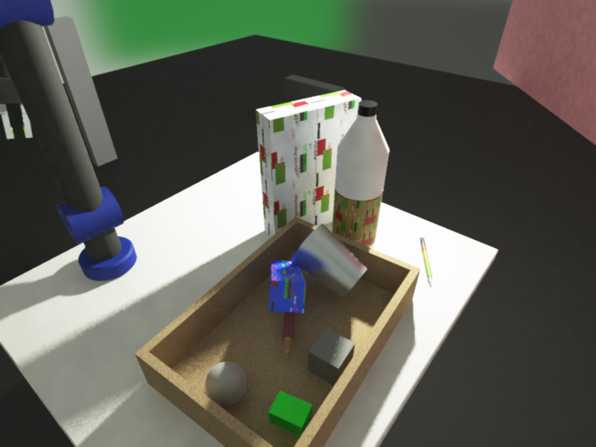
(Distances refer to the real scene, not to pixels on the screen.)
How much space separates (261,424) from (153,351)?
7.07 inches

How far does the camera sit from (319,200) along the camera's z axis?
831 millimetres

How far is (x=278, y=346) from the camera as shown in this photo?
0.627 meters

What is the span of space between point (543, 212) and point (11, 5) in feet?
8.709

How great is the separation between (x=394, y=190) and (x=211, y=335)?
2.129 meters

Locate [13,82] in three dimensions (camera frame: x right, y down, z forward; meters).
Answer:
(-0.392, -0.195, 0.540)

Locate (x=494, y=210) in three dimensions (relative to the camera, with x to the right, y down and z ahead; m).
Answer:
(1.202, -0.080, 2.400)

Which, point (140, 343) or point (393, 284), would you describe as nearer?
point (140, 343)

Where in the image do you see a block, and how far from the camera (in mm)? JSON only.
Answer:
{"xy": [290, 413], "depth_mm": 513}

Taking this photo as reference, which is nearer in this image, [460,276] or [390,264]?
[390,264]

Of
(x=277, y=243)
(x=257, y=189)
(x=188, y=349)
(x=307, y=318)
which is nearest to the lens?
(x=188, y=349)

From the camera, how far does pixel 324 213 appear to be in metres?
0.861

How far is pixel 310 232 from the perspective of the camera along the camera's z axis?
759 millimetres

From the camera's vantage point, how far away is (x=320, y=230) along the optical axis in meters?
0.650

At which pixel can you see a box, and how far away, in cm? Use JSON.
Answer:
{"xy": [286, 287], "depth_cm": 52.7}

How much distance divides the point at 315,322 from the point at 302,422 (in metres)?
0.183

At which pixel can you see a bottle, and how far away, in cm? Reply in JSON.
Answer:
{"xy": [360, 177], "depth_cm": 65.6}

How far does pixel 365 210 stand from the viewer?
2.289ft

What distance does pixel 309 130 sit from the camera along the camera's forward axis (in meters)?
0.719

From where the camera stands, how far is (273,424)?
529 millimetres

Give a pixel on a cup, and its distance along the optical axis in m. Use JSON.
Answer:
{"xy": [328, 261], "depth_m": 0.633}
